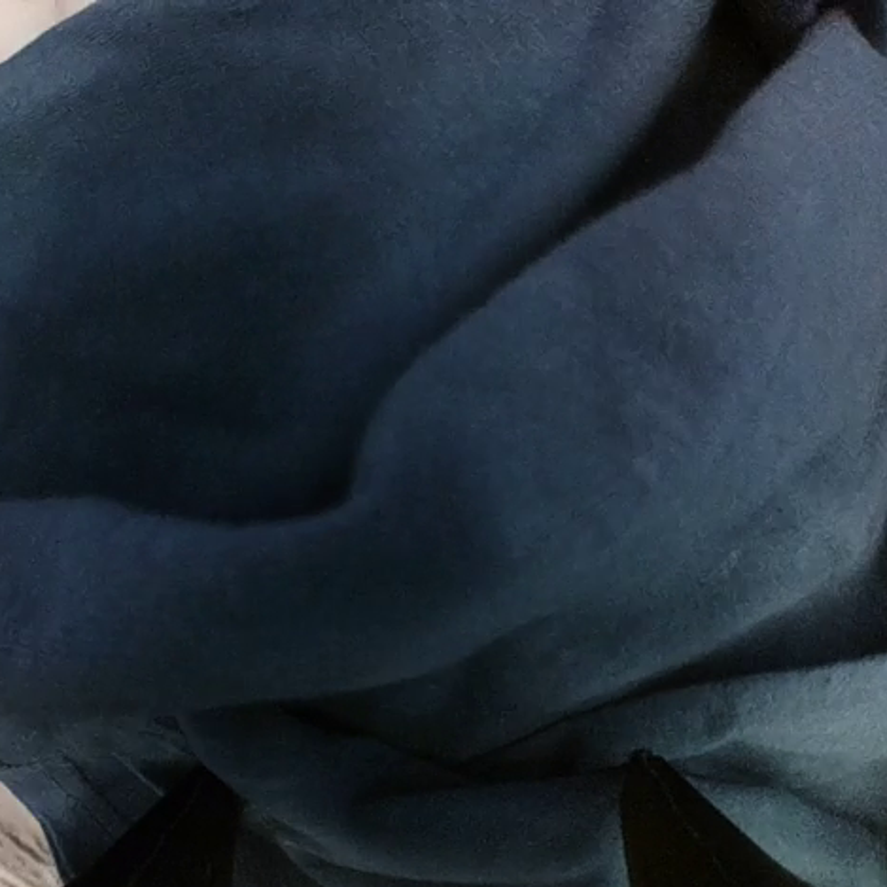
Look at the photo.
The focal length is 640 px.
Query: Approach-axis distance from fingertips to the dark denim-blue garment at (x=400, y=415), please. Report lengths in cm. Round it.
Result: ~1 cm
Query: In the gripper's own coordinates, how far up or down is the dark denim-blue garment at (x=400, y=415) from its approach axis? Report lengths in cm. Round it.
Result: Up by 6 cm
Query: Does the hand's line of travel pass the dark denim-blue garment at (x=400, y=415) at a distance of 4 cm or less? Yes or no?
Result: No
